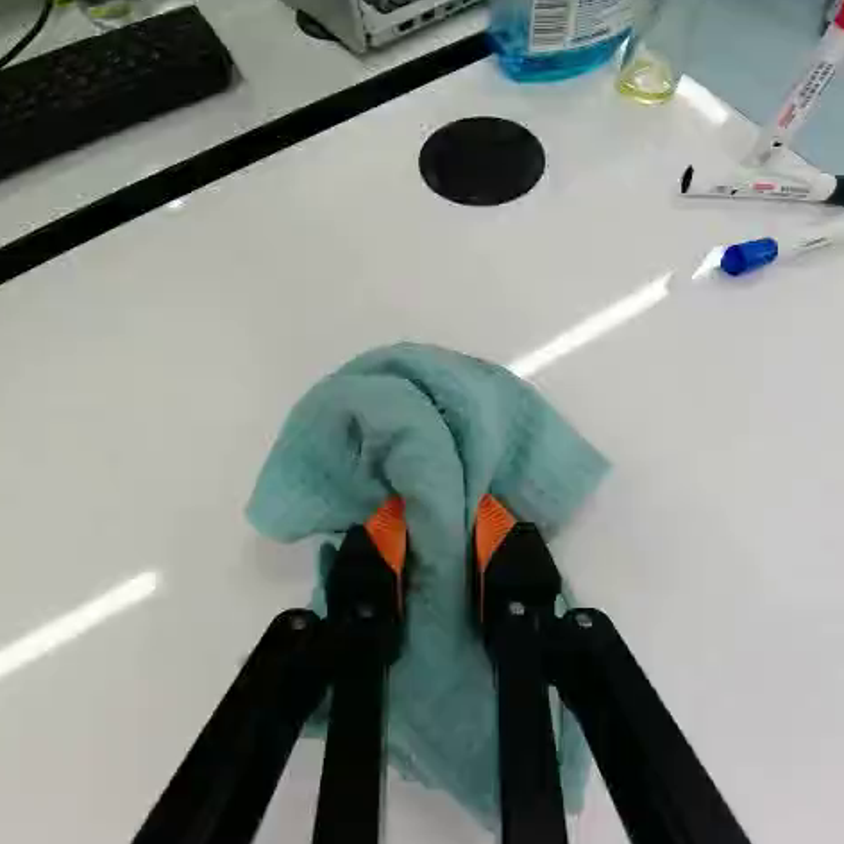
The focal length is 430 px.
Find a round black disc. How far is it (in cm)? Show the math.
Location: (481, 160)
Endpoints: (419, 161), (544, 161)
Size in pixels = 544 − 419 = 125 px
Real size ≈ 9.0 cm
Depth = focal length × real size ÷ size in pixels = 430 × 9.0 ÷ 125 = 31.0 cm
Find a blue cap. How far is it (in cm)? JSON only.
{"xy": [750, 256], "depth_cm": 25.1}
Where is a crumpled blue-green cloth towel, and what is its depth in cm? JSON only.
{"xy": [431, 412], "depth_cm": 15.4}
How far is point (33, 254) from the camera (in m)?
0.30
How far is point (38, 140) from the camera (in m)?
0.30
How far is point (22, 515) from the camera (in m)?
0.23
